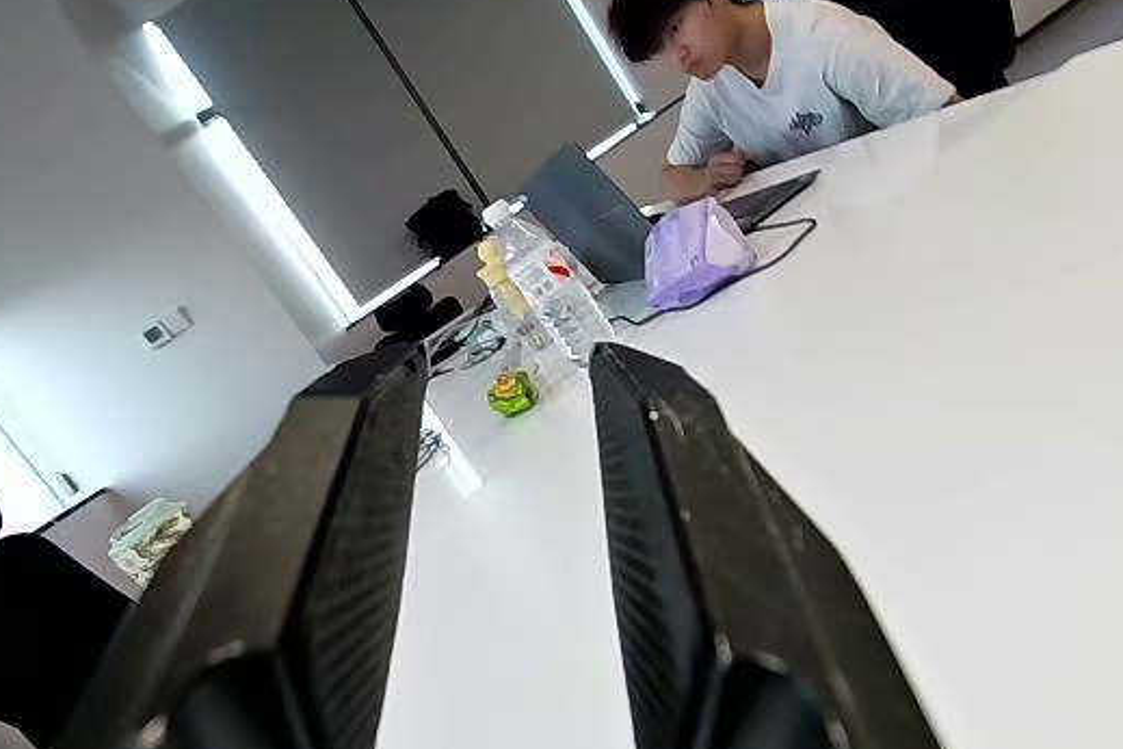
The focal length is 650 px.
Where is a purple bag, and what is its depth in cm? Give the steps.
Location: (699, 254)
Endpoints: (648, 279), (736, 228)
Size in the image = sqrt((736 - 648)^2 + (279 - 228)^2) = 102 px
True size ≈ 11.9 cm
Distance = focal length * true size / size in the image = 650 * 11.9 / 102 = 75.8 cm
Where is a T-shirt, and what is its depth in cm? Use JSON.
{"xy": [842, 81], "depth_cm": 113.2}
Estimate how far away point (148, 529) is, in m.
0.718
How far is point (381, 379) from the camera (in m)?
0.079
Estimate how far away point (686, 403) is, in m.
0.074
